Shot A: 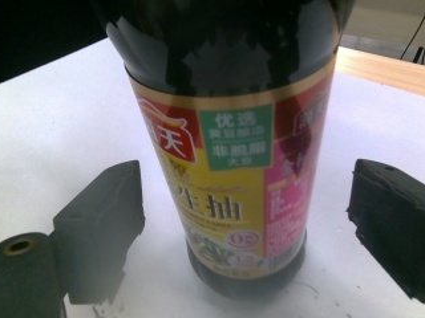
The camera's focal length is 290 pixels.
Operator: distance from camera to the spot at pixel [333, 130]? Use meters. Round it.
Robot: In this image, the depth of the spot at pixel [333, 130] is roughly 0.24 m.
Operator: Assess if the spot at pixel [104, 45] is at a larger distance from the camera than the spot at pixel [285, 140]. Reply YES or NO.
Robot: YES.
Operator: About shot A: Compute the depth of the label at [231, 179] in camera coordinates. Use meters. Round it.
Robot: From the look of it, the label at [231, 179] is 0.08 m from the camera.
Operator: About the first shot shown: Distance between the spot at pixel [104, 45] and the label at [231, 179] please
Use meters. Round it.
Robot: From the spot at pixel [104, 45] to the label at [231, 179] it is 0.44 m.
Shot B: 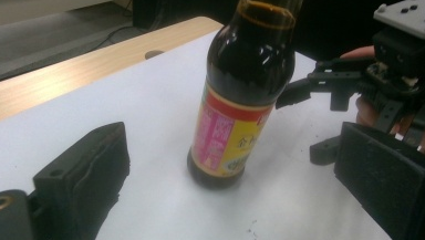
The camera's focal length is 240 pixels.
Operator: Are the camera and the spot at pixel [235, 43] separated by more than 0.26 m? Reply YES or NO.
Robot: NO.
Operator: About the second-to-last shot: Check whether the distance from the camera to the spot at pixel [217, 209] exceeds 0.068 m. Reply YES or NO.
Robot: YES.
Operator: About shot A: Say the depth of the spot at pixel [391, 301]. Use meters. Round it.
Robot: The spot at pixel [391, 301] has a depth from the camera of 0.15 m.
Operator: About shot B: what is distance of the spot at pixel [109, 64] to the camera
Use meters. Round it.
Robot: From where the picture was taken, the spot at pixel [109, 64] is about 0.42 m away.
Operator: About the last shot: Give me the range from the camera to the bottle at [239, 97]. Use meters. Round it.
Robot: Looking through the camera, the bottle at [239, 97] is about 0.17 m away.
